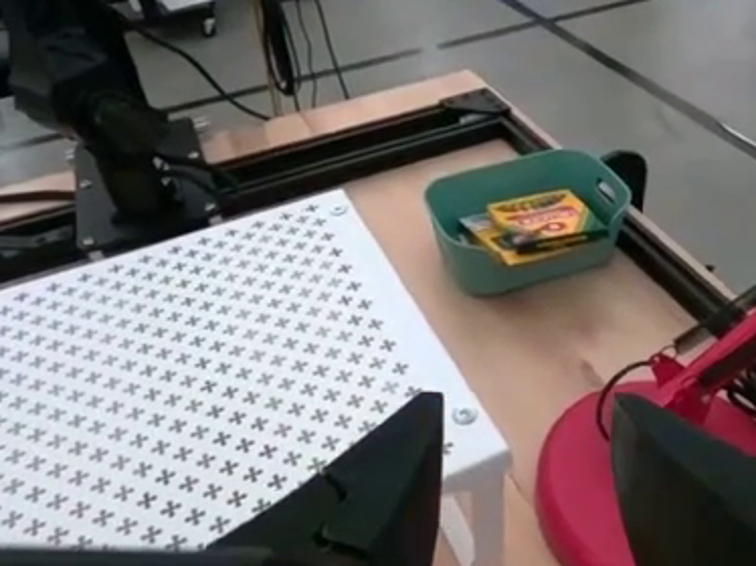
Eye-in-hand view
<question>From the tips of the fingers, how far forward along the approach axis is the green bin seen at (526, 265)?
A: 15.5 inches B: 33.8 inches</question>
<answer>A</answer>
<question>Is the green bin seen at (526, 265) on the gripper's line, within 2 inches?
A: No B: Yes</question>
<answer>A</answer>
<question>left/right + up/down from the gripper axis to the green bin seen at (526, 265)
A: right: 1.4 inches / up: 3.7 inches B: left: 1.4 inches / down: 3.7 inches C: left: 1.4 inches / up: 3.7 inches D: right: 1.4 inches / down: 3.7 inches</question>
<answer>D</answer>
